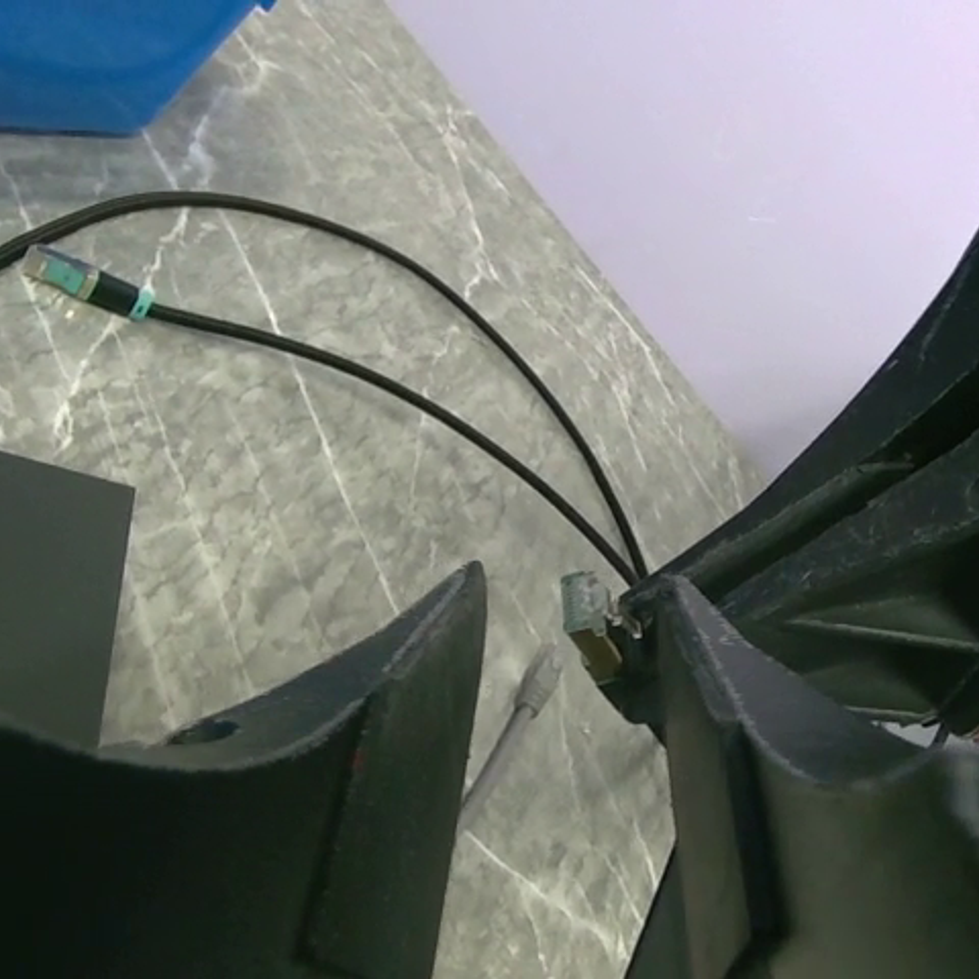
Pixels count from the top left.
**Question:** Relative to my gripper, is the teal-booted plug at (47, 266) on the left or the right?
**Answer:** Pretty sure it's left.

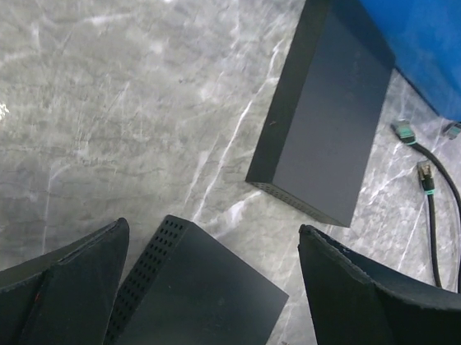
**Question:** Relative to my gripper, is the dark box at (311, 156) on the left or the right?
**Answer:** Pretty sure it's right.

